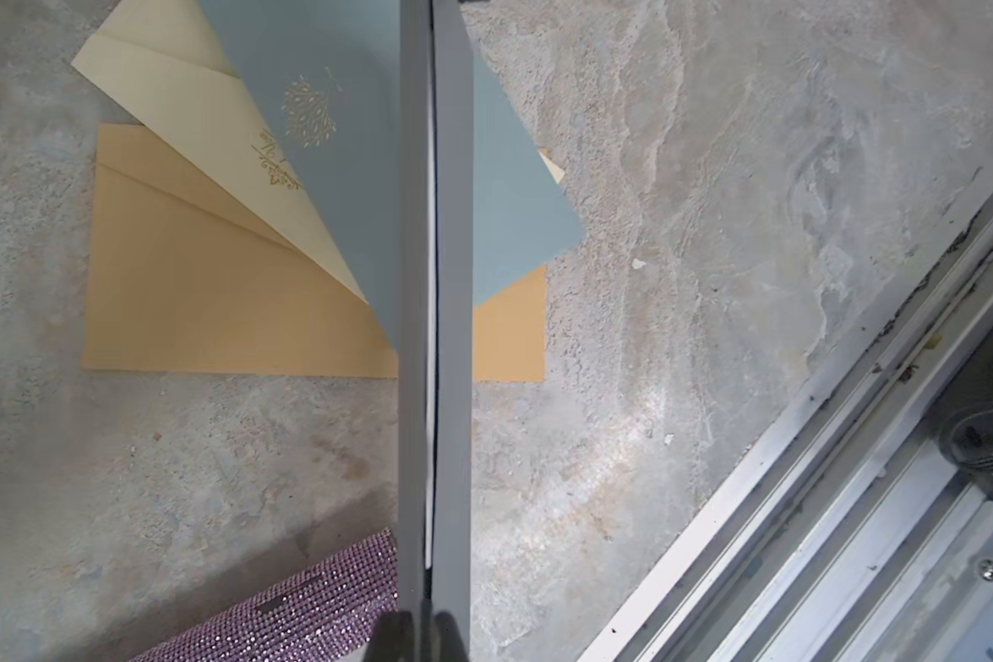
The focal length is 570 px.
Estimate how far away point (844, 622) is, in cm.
27.5
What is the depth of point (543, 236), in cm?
27.8
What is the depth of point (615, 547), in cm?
27.2
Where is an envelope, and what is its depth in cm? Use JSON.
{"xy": [205, 296], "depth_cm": 26.3}
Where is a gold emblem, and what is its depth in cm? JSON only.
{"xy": [307, 102], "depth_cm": 27.1}
